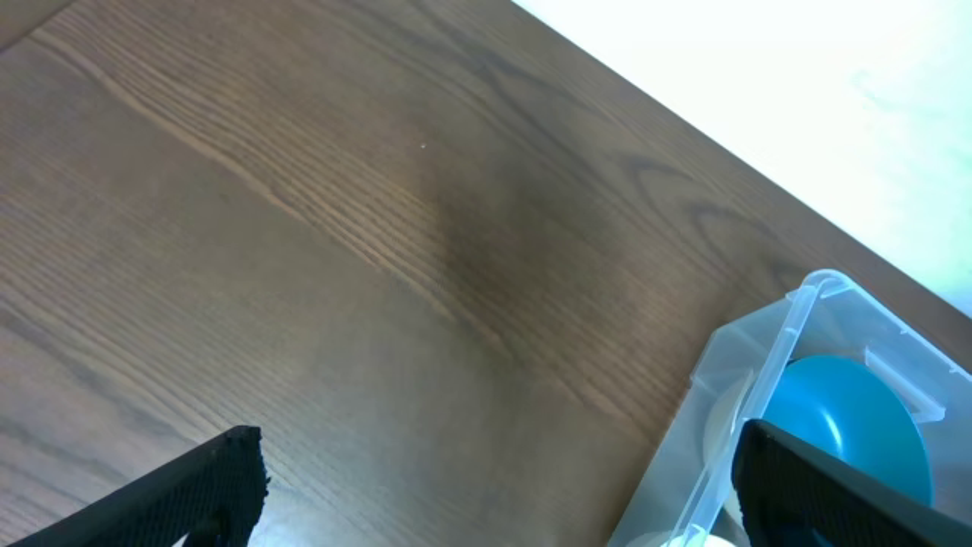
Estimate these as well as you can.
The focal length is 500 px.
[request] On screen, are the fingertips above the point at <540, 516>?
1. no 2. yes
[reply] 2
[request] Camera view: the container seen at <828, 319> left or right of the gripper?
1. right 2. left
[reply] 1
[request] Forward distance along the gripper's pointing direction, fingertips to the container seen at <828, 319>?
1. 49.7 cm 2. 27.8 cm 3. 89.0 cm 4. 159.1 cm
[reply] 2
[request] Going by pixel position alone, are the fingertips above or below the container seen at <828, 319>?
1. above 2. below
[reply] 2
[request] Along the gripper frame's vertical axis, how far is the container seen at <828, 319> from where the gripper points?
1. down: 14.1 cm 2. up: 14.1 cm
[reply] 1
